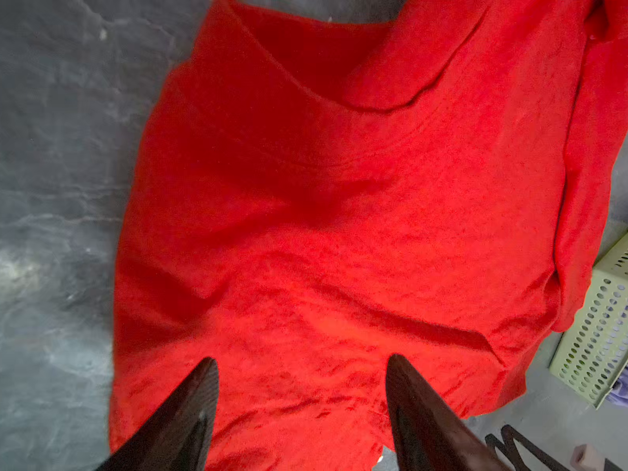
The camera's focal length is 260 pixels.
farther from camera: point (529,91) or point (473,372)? Point (473,372)
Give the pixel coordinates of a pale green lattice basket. (612,318)
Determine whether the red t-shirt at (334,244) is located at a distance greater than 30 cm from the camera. No
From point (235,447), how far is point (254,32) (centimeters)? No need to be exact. Approx. 18 cm
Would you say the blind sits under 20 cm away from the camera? No blind visible
